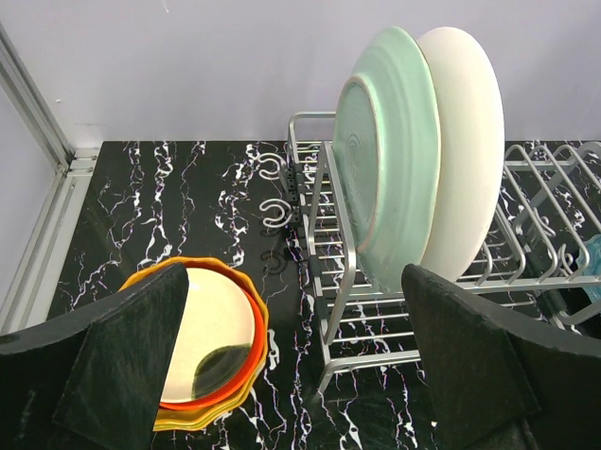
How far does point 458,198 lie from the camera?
20.8cm

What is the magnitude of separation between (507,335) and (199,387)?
364mm

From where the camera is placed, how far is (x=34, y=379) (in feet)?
0.206

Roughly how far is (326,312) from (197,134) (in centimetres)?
43.8

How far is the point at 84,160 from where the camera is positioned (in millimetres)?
662

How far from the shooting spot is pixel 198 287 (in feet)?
1.445

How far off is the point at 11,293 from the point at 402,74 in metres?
0.583

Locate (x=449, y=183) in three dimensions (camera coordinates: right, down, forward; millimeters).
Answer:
(84, -23, 207)

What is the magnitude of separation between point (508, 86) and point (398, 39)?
0.549 metres

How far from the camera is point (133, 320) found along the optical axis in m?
0.100

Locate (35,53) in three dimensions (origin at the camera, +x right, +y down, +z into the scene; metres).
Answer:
(-0.385, -0.250, 0.534)

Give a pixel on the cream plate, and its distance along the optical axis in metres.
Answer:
(467, 149), 0.201 metres

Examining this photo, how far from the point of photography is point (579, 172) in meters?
0.725

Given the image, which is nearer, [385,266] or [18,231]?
[385,266]

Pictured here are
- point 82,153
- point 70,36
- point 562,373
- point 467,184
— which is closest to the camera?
point 562,373

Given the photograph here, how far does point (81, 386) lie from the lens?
76mm

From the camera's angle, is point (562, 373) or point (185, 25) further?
point (185, 25)

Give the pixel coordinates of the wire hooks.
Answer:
[273,213]

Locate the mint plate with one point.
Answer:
(386, 158)

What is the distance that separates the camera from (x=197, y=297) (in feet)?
1.432
